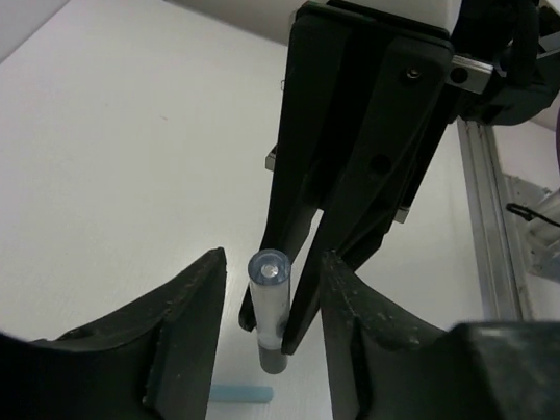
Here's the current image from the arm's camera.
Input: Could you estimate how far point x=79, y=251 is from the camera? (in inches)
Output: 16.6 inches
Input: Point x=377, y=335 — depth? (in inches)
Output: 2.8 inches
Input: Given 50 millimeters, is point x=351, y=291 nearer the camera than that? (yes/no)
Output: no
